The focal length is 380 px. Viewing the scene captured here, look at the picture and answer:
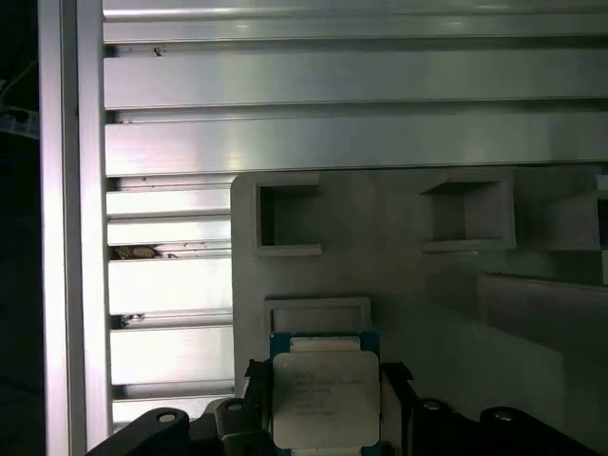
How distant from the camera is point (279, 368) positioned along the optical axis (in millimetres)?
144

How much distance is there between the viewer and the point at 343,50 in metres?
0.225

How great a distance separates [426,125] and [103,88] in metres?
0.192

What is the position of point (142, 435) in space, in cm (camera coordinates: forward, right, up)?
(9.1, -4.0, -5.0)

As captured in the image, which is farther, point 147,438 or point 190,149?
point 190,149

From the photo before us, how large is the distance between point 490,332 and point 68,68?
11.47 inches

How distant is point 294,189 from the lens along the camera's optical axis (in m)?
0.189

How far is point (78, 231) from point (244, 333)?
114 millimetres

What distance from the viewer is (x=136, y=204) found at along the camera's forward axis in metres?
0.217

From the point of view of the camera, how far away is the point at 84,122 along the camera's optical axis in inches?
8.57

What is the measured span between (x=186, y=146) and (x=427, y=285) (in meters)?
0.161

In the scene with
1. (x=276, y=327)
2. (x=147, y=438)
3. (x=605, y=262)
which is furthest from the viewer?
(x=605, y=262)

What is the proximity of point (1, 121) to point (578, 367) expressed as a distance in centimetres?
131.4

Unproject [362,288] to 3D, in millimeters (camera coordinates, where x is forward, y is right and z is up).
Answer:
(214, 33, -32)

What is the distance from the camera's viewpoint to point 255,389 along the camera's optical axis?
127 mm

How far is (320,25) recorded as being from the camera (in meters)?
0.225

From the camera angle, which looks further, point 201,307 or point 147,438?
point 201,307

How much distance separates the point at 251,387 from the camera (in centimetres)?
12.9

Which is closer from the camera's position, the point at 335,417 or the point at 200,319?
the point at 335,417

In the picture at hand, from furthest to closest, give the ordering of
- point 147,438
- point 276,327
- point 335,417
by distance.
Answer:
point 276,327, point 335,417, point 147,438

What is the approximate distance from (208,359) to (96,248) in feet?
0.298

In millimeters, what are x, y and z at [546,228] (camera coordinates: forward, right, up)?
(210, 137, 2)

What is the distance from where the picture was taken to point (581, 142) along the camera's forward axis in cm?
22.8
